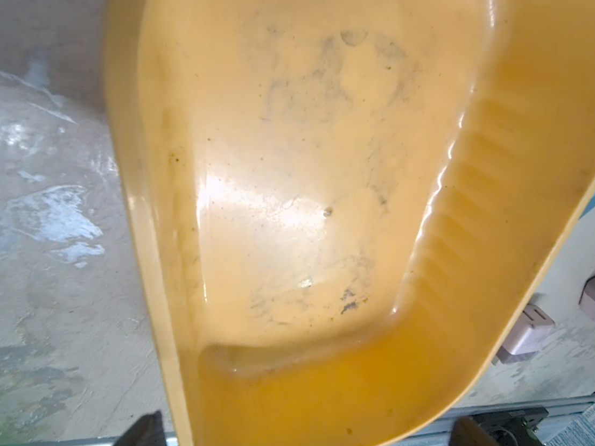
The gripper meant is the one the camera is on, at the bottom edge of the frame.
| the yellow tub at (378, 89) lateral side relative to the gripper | right |
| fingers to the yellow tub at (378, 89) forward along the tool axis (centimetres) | 10.0 |
